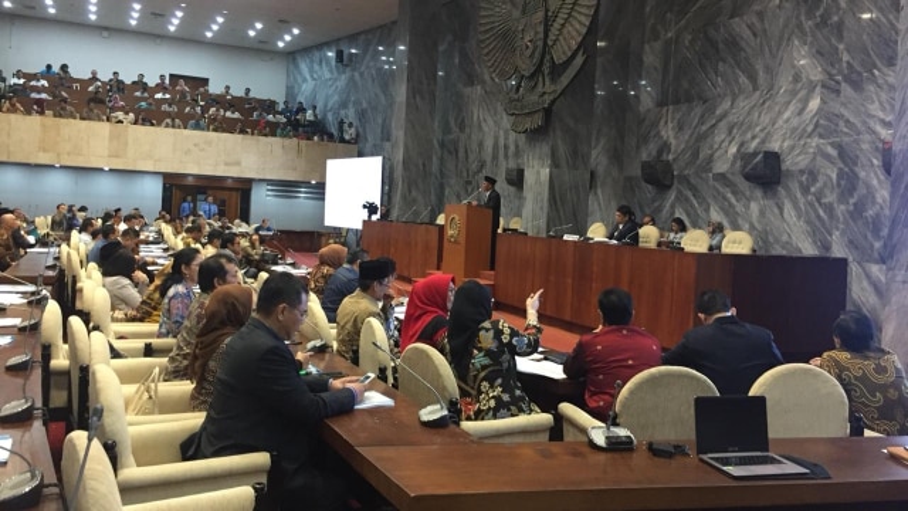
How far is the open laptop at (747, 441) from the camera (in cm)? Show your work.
Opposite edges: (695, 398), (809, 474)
Real span ≈ 42.0 cm
Apparent span = √((809 - 695)² + (474 - 398)²) = 137 px
Focal length ≈ 770 px
Depth = focal length · real span / apparent span = 770 · 42.0 / 137 = 236.1 cm
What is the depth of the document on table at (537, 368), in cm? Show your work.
Opposite edges: (515, 363), (563, 373)
Real span ≈ 26.2 cm
Apparent span = √((563 - 515)² + (373 - 363)²) = 49 px
Depth = focal length · real span / apparent span = 770 · 26.2 / 49 = 411.7 cm
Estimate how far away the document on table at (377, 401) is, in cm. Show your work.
Opposite edges: (354, 405), (394, 402)
Real span ≈ 15.6 cm
Apparent span = √((394 - 354)² + (405 - 402)²) = 40 px
Depth = focal length · real span / apparent span = 770 · 15.6 / 40 = 300.3 cm
